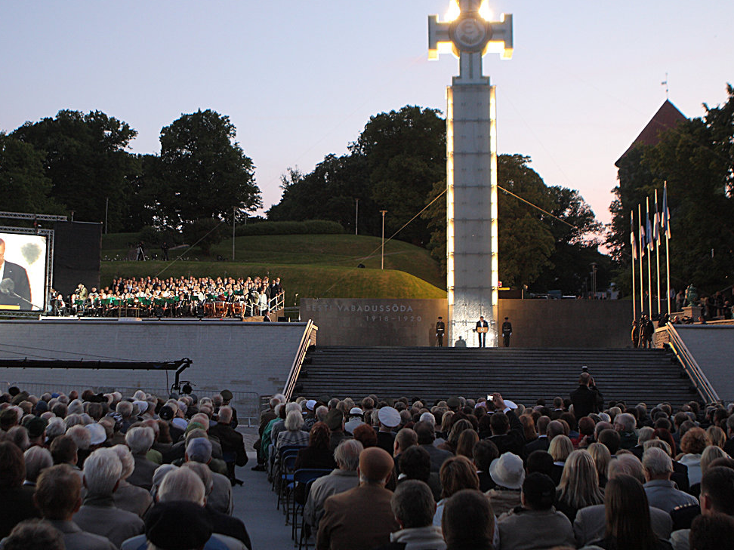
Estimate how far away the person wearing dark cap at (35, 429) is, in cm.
740.6
